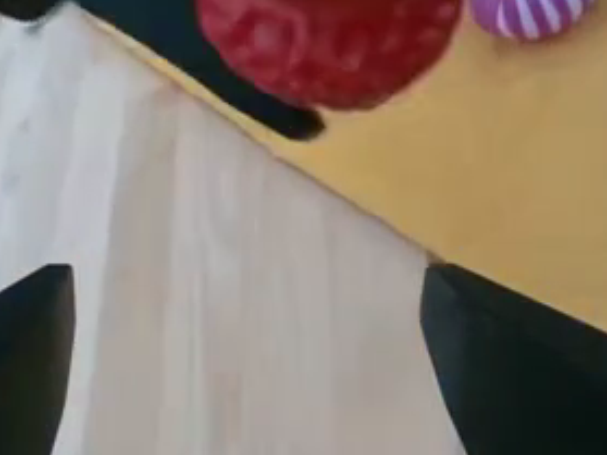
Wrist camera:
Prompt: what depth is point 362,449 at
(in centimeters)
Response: 29.3 centimeters.

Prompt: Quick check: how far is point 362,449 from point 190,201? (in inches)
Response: 6.8 inches.

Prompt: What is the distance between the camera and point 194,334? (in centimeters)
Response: 35.7 centimeters.

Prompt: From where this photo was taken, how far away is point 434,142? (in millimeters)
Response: 338 millimeters.

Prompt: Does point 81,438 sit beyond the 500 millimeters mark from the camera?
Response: No.

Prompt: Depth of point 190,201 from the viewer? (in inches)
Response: 15.8 inches.

